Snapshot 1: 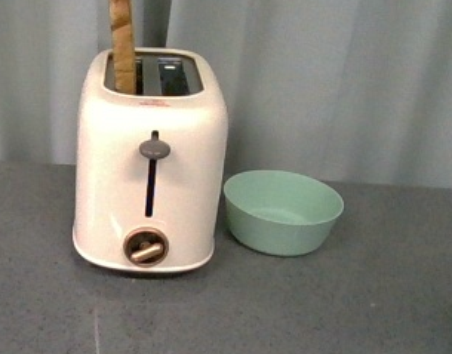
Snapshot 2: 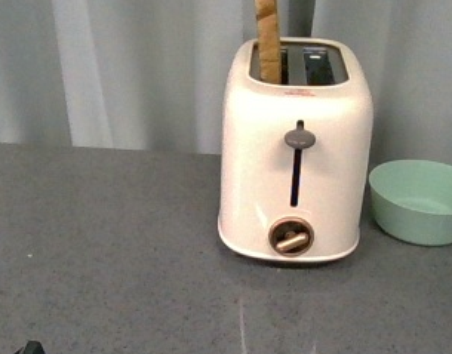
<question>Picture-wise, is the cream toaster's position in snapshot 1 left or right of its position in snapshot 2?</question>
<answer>left</answer>
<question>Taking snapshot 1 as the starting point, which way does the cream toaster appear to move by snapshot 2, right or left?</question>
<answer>right</answer>
